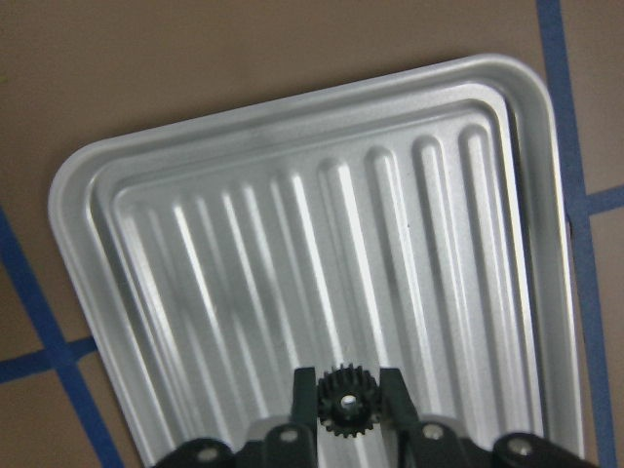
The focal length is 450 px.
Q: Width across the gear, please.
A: About 1.8 centimeters.
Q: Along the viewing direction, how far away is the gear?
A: About 14.1 centimeters.
